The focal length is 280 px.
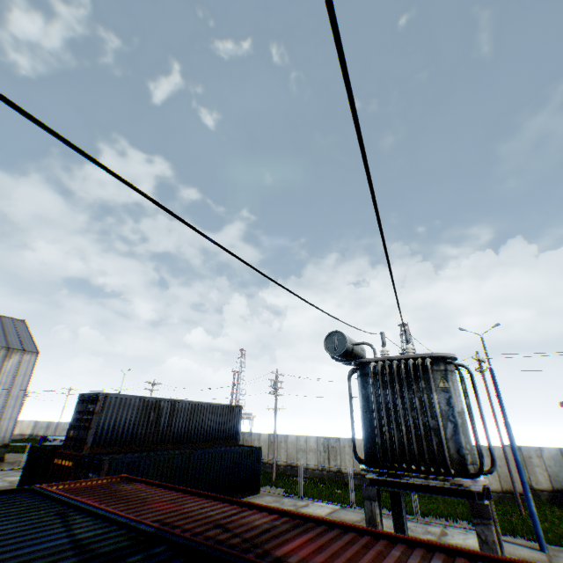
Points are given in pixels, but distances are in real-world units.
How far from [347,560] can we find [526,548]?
49.5 ft

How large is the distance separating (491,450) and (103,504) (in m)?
9.19

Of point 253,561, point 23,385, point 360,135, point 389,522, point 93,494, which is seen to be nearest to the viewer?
point 360,135

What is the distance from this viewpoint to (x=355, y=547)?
15.5 ft

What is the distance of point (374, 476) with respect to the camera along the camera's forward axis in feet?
22.0

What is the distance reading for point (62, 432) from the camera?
5681 centimetres

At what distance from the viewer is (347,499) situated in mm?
19453

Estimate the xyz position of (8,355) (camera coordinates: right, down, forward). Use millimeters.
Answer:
(-30459, 8289, 31391)

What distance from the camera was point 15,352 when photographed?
3200cm

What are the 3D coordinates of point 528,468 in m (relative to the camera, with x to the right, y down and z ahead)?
(19.42, 14.71, 22.16)

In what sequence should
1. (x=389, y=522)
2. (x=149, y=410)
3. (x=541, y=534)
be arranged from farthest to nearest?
(x=149, y=410) > (x=389, y=522) > (x=541, y=534)

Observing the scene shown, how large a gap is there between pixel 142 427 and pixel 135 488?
10544 mm

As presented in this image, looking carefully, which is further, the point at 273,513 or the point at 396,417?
the point at 396,417

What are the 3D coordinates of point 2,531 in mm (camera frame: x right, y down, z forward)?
(-4895, 4386, 4934)

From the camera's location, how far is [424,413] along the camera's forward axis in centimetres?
714

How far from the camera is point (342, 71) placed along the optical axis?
1.05m

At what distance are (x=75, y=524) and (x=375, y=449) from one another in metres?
6.72

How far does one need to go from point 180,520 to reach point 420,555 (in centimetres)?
449

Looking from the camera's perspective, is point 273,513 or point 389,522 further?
point 389,522

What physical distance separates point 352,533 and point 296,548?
1.31 meters

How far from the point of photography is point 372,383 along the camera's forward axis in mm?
7578

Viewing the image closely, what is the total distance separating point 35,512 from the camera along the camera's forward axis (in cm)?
596

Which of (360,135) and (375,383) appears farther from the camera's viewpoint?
(375,383)
